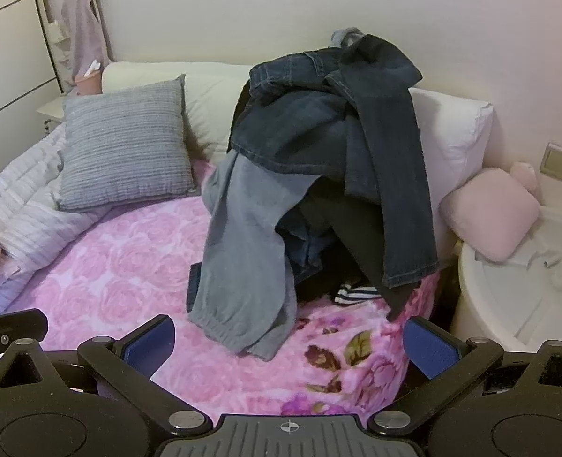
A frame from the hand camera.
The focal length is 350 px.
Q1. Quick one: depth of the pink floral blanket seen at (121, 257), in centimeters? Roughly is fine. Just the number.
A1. 84

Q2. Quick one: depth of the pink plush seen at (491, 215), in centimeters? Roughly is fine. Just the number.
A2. 64

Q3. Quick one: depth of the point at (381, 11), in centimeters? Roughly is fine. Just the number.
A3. 71

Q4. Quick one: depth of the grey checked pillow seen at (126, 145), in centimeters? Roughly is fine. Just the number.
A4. 90

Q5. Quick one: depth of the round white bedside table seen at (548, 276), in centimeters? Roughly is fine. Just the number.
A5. 58

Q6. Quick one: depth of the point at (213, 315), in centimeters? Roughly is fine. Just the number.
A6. 62

